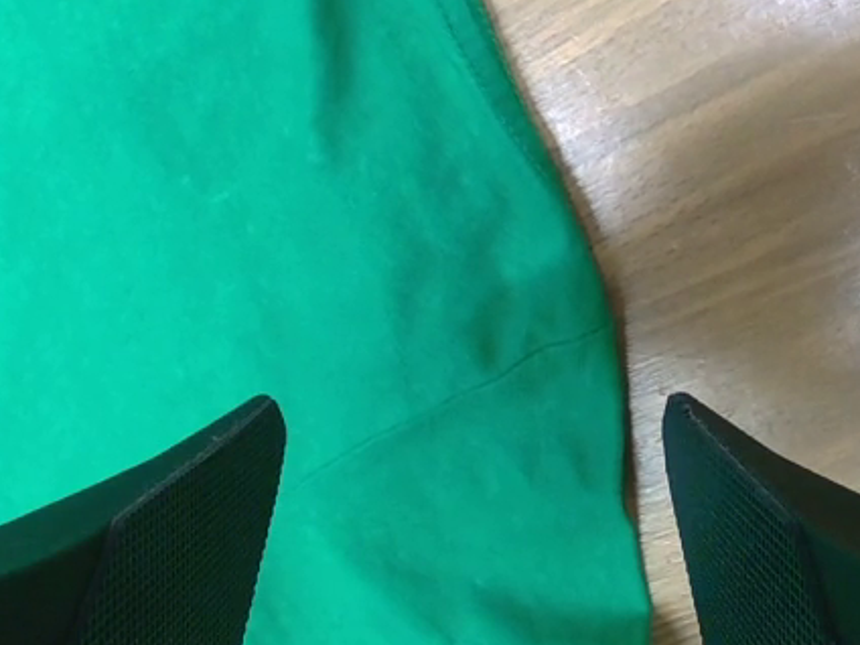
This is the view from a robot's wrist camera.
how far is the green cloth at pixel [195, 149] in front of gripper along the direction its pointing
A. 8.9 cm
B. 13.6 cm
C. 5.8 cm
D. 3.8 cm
A. 8.9 cm
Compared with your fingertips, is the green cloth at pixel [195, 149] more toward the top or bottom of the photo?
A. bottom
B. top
B. top
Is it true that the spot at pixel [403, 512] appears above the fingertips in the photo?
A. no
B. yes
A. no
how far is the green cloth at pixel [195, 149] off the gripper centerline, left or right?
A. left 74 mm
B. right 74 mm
A. left 74 mm
